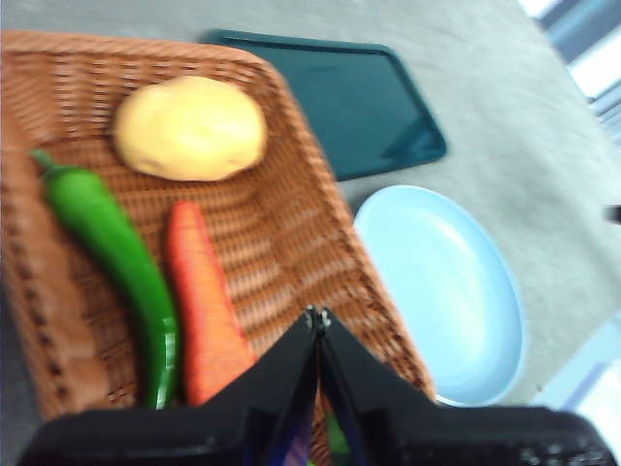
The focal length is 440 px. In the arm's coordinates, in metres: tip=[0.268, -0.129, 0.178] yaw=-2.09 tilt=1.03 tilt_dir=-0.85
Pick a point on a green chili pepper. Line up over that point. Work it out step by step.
Green chili pepper: pixel (116, 258)
Where the gripper would land: (175, 433)
Error right in the picture ≈ -0.055 m
Error up in the picture ≈ 0.076 m
Picture right, in the arm's axes = (cos(yaw), sin(yaw)) = (cos(-2.09), sin(-2.09)) = (-0.496, -0.868)
Picture up, in the arm's axes = (-sin(yaw), cos(yaw)) = (0.868, -0.496)
Move = error right * picture right + error up * picture up = -0.055 * (-0.496, -0.868) + 0.076 * (0.868, -0.496) = (0.093, 0.010) m
Target = tip + move = (0.268, -0.129) + (0.093, 0.010) = (0.361, -0.119) m
Distance to move = sqrt(0.093^2 + 0.010^2) = 0.094 m
Lined up already (within 0.02 m)? 0.094 >= 0.02, so no
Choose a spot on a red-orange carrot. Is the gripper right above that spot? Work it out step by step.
Red-orange carrot: pixel (201, 302)
Where the gripper would land: (175, 433)
Error right in the picture ≈ -0.007 m (as if seen from straight overhead; perspective puts the point's pixel right of the landing spot)
Error up in the picture ≈ 0.062 m
Picture right, in the arm's axes = (cos(yaw), sin(yaw)) = (cos(-2.09), sin(-2.09)) = (-0.496, -0.868)
Picture up, in the arm's axes = (-sin(yaw), cos(yaw)) = (0.868, -0.496)
Move = error right * picture right + error up * picture up = -0.007 * (-0.496, -0.868) + 0.062 * (0.868, -0.496) = (0.057, -0.025) m
Target = tip + move = (0.268, -0.129) + (0.057, -0.025) = (0.325, -0.154) m
Distance to move = sqrt(0.057^2 + (-0.025)^2) = 0.062 m
Lined up (within 0.02 m)? 0.062 >= 0.02, so no
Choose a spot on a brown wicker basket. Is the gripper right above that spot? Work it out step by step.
Brown wicker basket: pixel (292, 243)
Where the gripper would land: (175, 433)
Error right in the picture ≈ 0.055 m
Error up in the picture ≈ 0.127 m
Picture right, in the arm's axes = (cos(yaw), sin(yaw)) = (cos(-2.09), sin(-2.09)) = (-0.496, -0.868)
Picture up, in the arm's axes = (-sin(yaw), cos(yaw)) = (0.868, -0.496)
Move = error right * picture right + error up * picture up = 0.055 * (-0.496, -0.868) + 0.127 * (0.868, -0.496) = (0.083, -0.111) m
Target = tip + move = (0.268, -0.129) + (0.083, -0.111) = (0.351, -0.240) m
Distance to move = sqrt(0.083^2 + (-0.111)^2) = 0.139 m
Lined up (within 0.02 m)? 0.139 >= 0.02, so no
